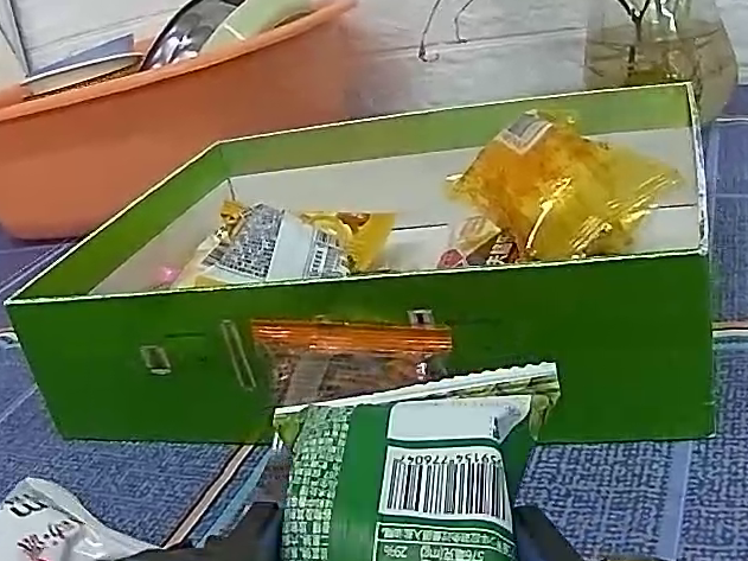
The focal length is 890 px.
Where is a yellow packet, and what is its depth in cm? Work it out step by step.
Pixel: (569, 198)
Endpoints: (517, 242), (595, 141)
Size in pixels = √((595 − 517)² + (242 − 141)²) = 128 px
Physical size ≈ 5.1 cm
Depth = focal length × physical size / size in pixels = 890 × 5.1 / 128 = 35.5 cm
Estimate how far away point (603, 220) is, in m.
0.329
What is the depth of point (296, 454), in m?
0.136
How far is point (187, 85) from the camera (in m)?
0.544
